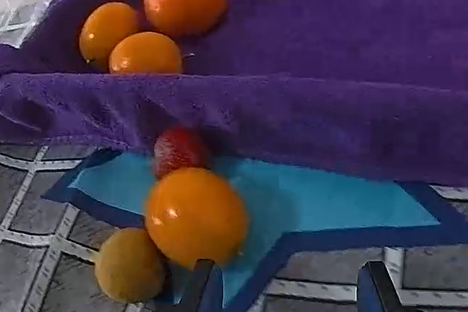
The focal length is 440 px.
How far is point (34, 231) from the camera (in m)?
0.168
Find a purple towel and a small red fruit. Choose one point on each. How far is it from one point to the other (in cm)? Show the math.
Purple towel: at (387, 18), depth ≈ 20.1 cm
Small red fruit: at (179, 150), depth ≈ 15.6 cm
Difference in the image plane ≈ 10.8 cm
Depth difference = 20.1 − 15.6 = 4.5 cm
Straight-line distance = √(difference in the image plane² + depth difference²) = √(10.8² + 4.5²) = 11.7 cm
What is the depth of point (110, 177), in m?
0.177
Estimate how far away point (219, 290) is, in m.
0.107
